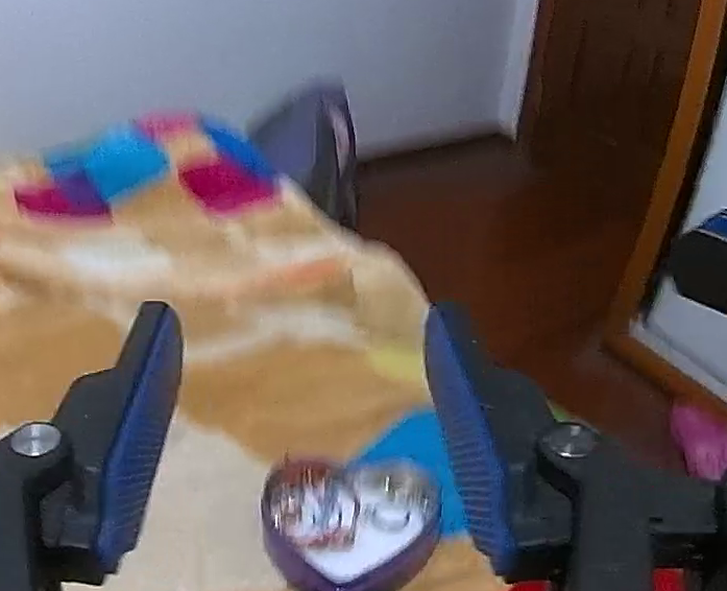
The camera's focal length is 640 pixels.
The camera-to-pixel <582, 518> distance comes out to 2.9 inches.
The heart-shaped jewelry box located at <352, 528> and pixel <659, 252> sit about 43.7 inches from each other.
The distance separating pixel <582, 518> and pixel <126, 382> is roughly 2.7 inches.
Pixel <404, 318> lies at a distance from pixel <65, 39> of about 42.9 inches.
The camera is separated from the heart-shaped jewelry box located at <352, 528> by 13.6 inches.
